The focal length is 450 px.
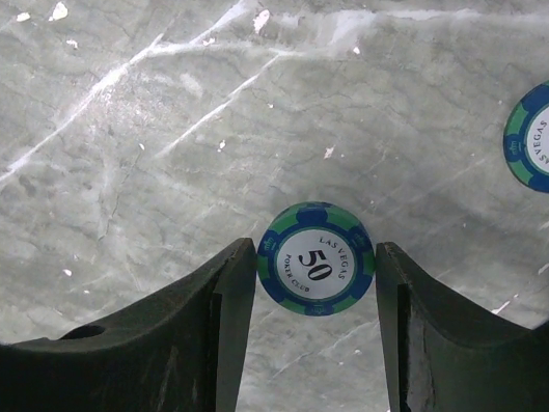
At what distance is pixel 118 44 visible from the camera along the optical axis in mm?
157

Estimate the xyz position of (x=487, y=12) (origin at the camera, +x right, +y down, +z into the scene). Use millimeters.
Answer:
(66, -60, 130)

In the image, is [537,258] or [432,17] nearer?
[432,17]

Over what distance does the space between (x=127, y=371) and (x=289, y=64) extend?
114mm

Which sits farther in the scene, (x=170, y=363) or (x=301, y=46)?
(x=301, y=46)

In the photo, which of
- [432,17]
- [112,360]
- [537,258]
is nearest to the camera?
[112,360]

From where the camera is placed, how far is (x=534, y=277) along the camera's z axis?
0.532 feet

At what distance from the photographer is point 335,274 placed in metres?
0.152

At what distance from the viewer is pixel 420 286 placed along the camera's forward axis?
0.312ft

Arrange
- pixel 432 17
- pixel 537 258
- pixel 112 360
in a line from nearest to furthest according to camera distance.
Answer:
pixel 112 360 < pixel 432 17 < pixel 537 258

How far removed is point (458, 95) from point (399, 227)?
5.2 cm

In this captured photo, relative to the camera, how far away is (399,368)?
0.094 meters

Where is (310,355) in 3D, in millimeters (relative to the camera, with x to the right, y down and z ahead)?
(16, 64, 195)

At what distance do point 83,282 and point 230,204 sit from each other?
0.249 feet

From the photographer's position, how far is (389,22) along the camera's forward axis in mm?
137

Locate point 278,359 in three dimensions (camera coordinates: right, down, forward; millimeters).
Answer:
(2, 67, 199)

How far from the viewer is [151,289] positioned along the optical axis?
19.5cm

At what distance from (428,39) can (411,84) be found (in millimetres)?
15

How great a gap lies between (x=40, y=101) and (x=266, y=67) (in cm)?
8.3

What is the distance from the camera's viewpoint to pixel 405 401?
86 millimetres

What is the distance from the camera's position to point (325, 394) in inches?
7.97

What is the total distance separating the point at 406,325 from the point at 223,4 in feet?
0.375
